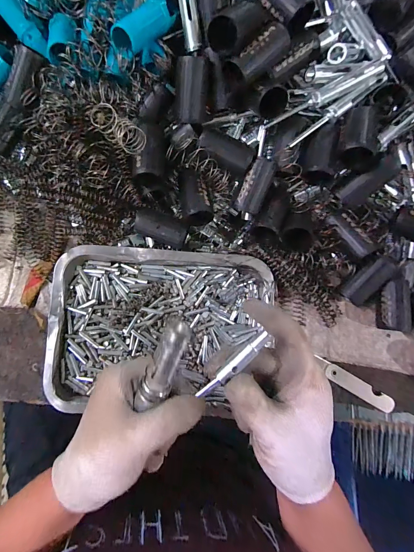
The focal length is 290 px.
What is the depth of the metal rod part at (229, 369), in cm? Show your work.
Edges: (200, 398), (268, 333)
Real span ≈ 6.9 cm
Apparent span = √((268 − 200)² + (398 − 333)²) = 94 px
Depth = focal length × real span ÷ apparent span = 290 × 6.9 ÷ 94 = 21.3 cm
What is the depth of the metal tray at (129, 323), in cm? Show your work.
Edges: (50, 300), (274, 300)
Real span ≈ 26.2 cm
Apparent span = 274 − 50 = 224 px
Depth = focal length × real span ÷ apparent span = 290 × 26.2 ÷ 224 = 33.9 cm
